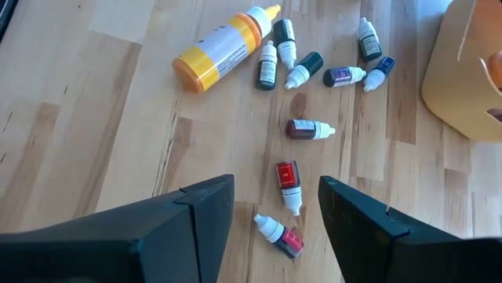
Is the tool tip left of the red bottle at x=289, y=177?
yes
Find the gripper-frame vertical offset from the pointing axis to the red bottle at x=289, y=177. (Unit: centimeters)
down 5.2
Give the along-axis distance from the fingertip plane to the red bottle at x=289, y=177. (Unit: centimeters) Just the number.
10.5
